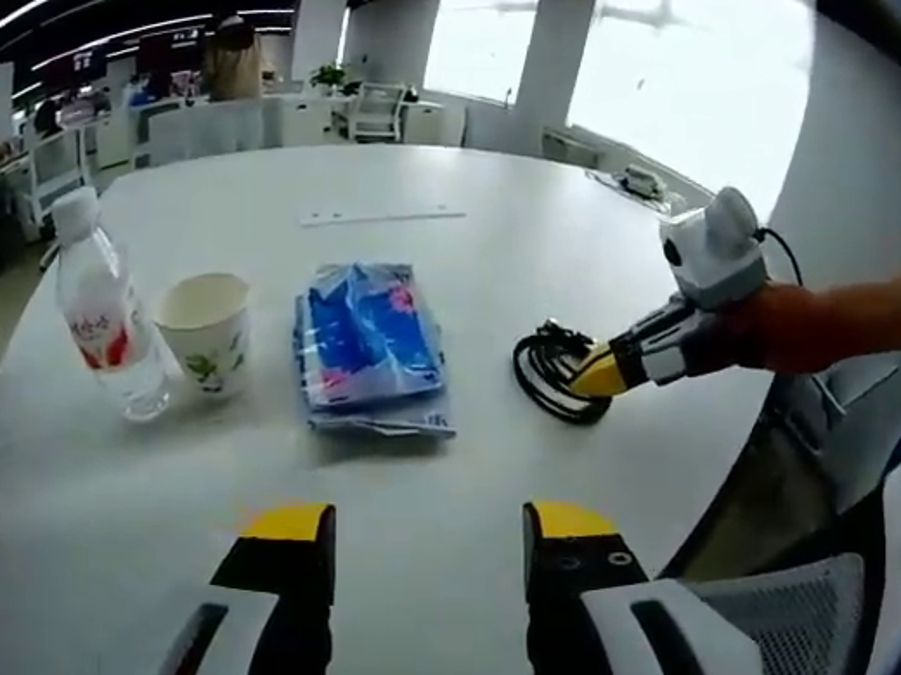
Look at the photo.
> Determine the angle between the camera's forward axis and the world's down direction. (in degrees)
Approx. 52 deg
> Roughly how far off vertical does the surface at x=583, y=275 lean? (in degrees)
Approx. 90 deg
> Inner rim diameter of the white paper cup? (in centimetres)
Approx. 6.2 centimeters
